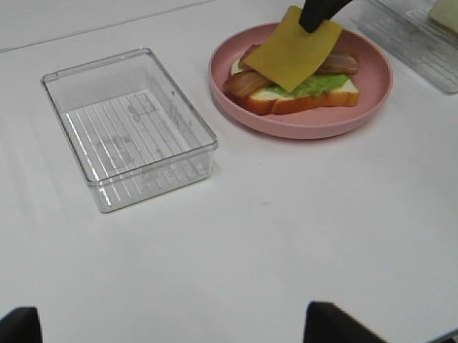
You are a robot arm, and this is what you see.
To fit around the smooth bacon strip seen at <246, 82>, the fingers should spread 0.04 metres.
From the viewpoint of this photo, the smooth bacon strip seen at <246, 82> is 0.55 metres away.
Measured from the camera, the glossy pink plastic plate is 0.54 metres away.
